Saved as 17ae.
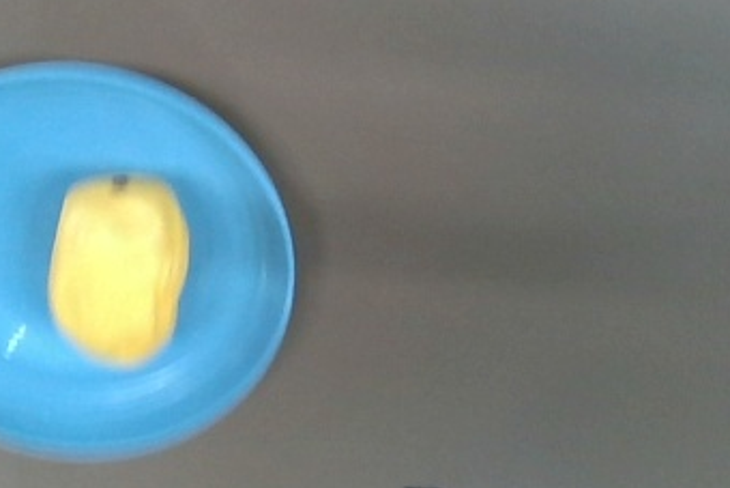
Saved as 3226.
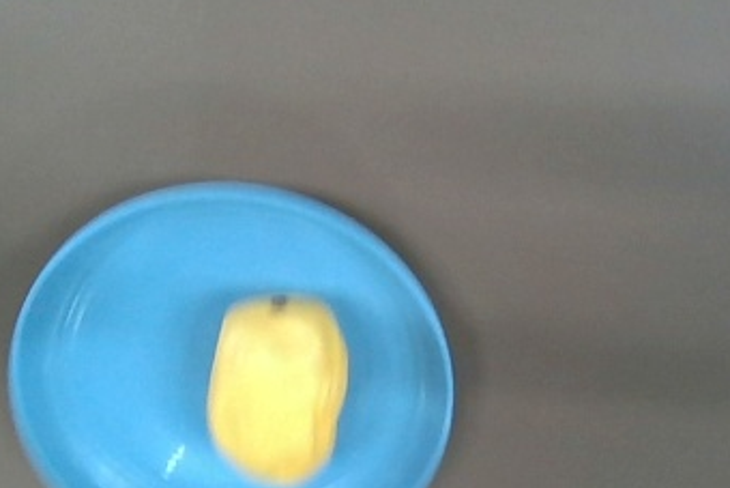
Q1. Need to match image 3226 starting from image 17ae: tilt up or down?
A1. Up

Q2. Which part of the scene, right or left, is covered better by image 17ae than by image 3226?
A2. Right

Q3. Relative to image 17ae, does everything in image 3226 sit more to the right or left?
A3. Right

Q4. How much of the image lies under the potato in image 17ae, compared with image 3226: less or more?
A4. More

